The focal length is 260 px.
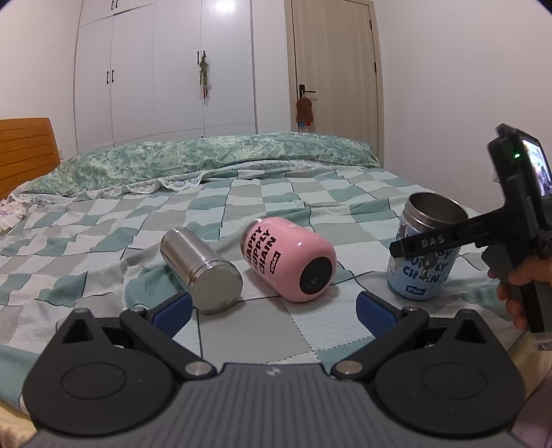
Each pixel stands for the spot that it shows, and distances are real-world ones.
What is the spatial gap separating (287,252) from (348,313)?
0.315ft

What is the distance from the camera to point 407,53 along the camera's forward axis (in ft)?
5.37

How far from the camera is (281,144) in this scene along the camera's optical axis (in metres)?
1.03

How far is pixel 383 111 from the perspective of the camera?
218.6 centimetres

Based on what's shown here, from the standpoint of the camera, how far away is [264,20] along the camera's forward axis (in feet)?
5.65

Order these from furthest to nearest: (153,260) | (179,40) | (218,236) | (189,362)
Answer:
(179,40)
(218,236)
(153,260)
(189,362)

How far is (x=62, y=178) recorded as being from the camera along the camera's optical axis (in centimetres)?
93.6

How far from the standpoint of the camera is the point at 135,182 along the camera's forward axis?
3.055 feet

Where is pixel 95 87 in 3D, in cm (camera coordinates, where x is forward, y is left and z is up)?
(166.7, 166.2, 129.3)

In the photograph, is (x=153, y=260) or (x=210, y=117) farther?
(x=210, y=117)

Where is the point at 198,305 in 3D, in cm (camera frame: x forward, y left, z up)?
(26.4, 8.4, -8.4)

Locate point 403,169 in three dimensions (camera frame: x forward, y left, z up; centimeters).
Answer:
(210.7, -116.3, 53.4)

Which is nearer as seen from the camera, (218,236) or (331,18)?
(218,236)

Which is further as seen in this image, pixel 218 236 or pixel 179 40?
pixel 179 40

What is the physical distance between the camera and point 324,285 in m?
0.29

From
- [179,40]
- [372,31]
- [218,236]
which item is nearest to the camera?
[218,236]

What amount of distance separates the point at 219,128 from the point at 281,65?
77.9 cm

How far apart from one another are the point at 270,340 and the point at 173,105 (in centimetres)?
219.9

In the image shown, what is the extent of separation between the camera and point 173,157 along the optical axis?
1.03 metres

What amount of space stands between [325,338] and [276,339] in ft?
0.16

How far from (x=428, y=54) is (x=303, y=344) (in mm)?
2211

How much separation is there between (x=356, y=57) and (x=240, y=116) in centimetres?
125.5

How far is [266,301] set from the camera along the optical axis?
0.30 metres
